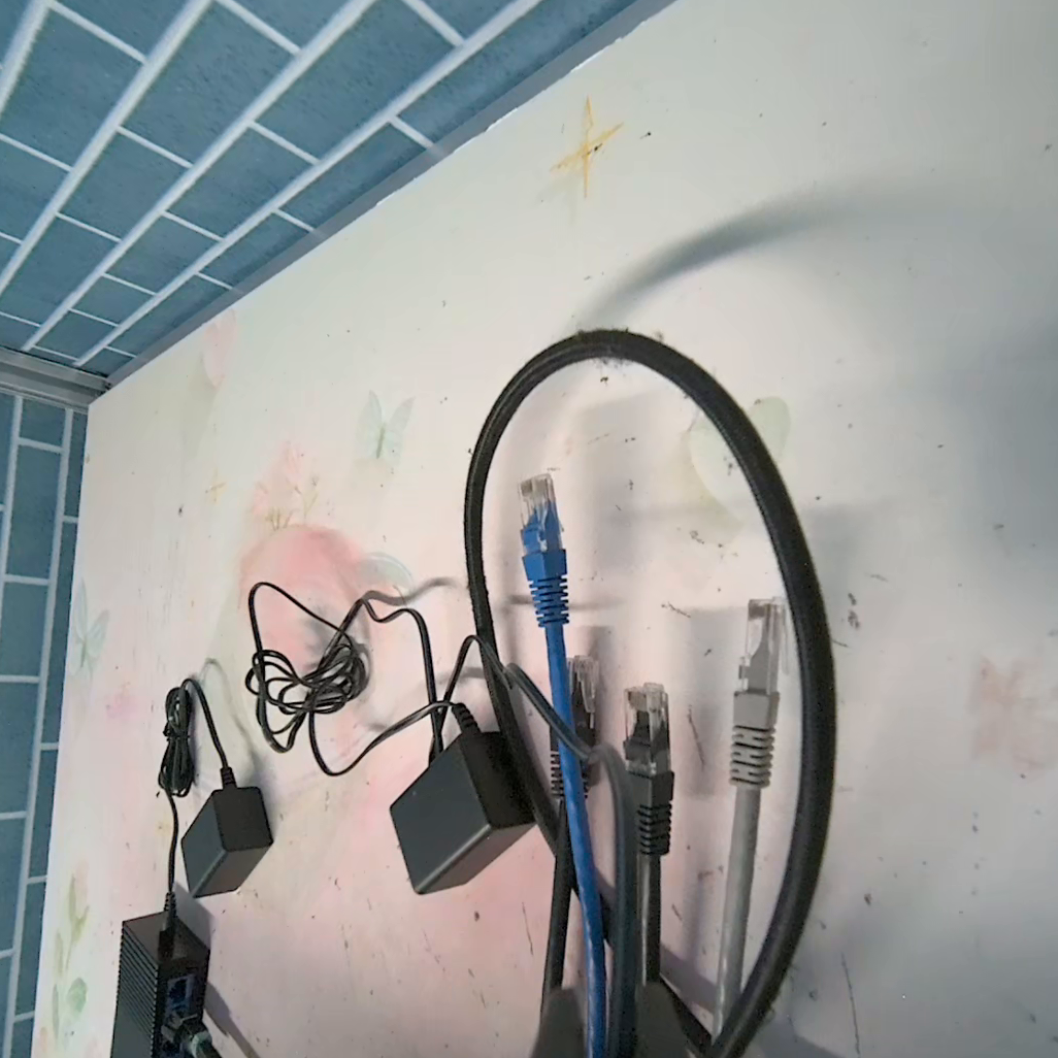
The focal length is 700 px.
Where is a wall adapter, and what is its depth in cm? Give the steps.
Location: (463, 818)
Opposite edges: (406, 865), (509, 766)
Span in the image = √((509 - 406)² + (865 - 766)²) = 143 px
Real span ≈ 5.2 cm
Distance from the camera = focal length × real span / span in the image = 700 × 5.2 / 143 = 25.5 cm
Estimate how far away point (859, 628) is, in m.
0.182
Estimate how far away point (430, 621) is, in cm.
30.1
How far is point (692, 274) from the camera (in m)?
0.224
